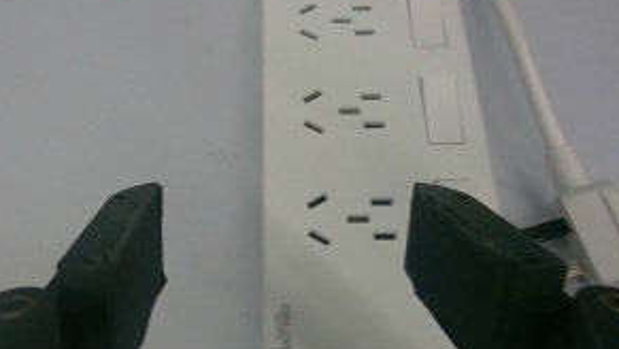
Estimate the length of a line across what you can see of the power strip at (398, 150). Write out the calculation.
True span ≈ 8.2 cm
Edge pixels: (264, 150), (486, 150)
Span in the image = 486 - 264 = 222 px
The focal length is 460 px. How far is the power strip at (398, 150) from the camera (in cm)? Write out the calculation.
Distance = focal length × true span / span in the image = 460 × 8.2 / 222 = 17.0 cm
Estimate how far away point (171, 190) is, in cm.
20.0
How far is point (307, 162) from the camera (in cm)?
17.4
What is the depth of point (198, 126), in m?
0.211
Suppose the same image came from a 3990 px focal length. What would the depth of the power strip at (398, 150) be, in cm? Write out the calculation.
Distance = focal length × true span / span in the image = 3990 × 8.2 / 222 = 147.4 cm
